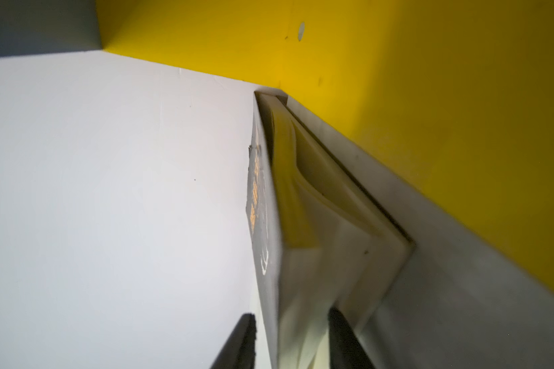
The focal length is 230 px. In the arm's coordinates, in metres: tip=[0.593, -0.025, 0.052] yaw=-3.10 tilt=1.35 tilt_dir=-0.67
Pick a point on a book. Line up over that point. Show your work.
Book: at (331, 252)
Going straight down, the gripper lands at: (286, 323)
Gap right in the image ~ 0.028 m
Gap up in the image ~ 0.027 m
Image right, in the arm's axes = (cos(yaw), sin(yaw)) = (cos(-3.10), sin(-3.10)) = (-0.999, -0.042)
Image up, in the arm's axes = (-sin(yaw), cos(yaw)) = (0.042, -0.999)
Move = gap right * image right + gap up * image up = 0.028 * (-0.999, -0.042) + 0.027 * (0.042, -0.999) = (-0.027, -0.028) m
New position = tip + move = (0.593, -0.025) + (-0.027, -0.028) = (0.566, -0.053) m
Length of the move = sqrt((-0.027)**2 + (-0.028)**2) = 0.039 m
Lined up before the move (within 0.02 m)? 0.039 >= 0.02, so no
